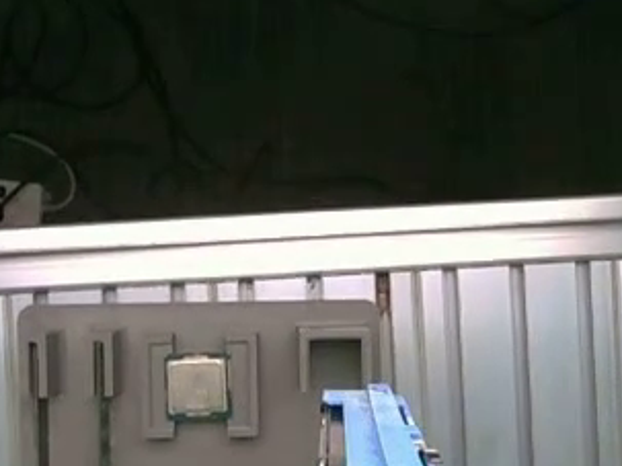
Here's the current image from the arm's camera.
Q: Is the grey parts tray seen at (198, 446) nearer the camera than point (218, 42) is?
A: yep
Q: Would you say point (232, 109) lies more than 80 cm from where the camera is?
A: yep
